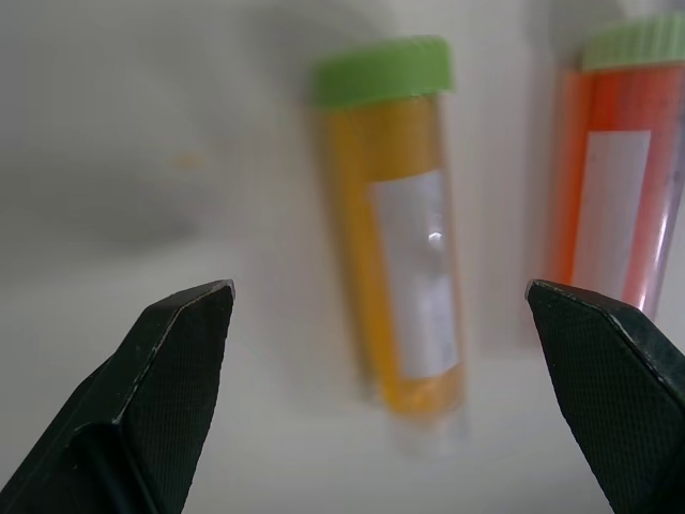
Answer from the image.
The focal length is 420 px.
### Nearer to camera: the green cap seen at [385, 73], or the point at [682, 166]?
the green cap seen at [385, 73]

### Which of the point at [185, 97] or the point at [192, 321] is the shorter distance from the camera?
the point at [192, 321]

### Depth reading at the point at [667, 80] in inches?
around 4.5 inches

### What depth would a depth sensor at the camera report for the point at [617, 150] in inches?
around 4.8 inches

